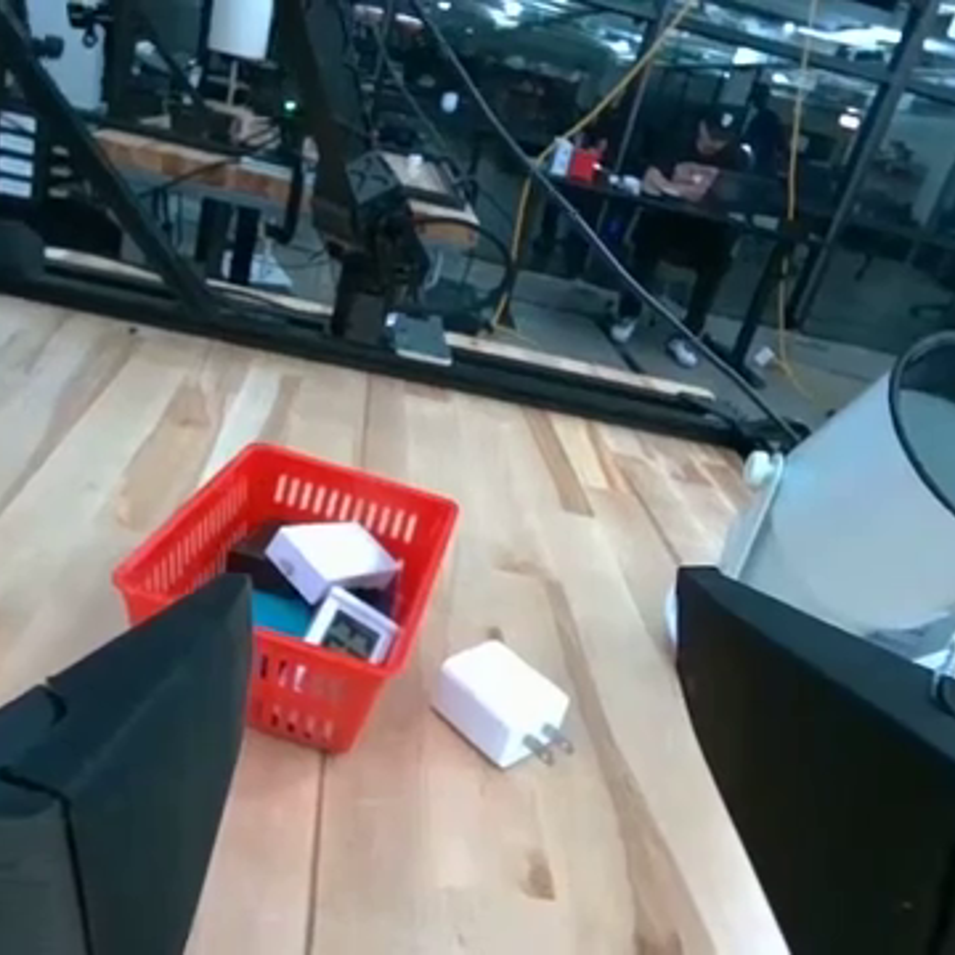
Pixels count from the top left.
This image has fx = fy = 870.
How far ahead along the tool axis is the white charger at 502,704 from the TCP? 20.2cm
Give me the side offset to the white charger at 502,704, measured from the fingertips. Right by 3.1cm
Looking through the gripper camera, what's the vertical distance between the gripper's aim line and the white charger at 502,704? Down by 15.9cm
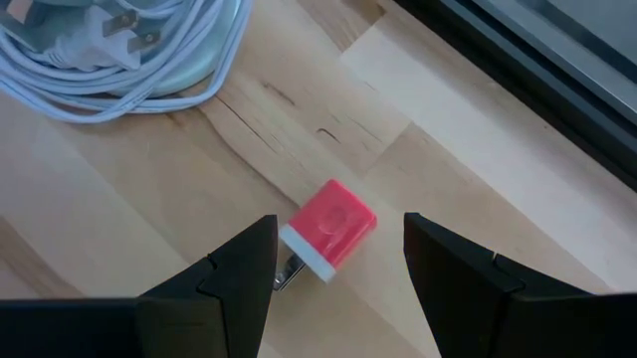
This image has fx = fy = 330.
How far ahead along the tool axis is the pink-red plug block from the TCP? 2.0cm
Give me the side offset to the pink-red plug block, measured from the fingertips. Left by 0.4cm
